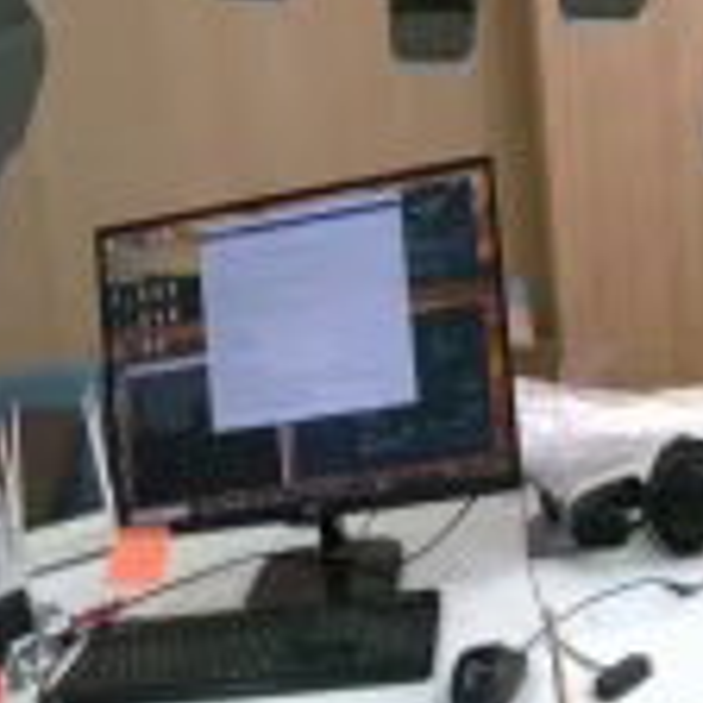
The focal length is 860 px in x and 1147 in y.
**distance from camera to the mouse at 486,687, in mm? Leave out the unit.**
808

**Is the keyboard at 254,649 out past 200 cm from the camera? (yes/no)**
no

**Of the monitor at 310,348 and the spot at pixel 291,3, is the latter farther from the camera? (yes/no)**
yes

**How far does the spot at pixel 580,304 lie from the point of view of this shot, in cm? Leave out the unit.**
258.0

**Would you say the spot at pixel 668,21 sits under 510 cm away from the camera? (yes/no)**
yes

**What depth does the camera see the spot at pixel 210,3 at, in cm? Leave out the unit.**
272.4

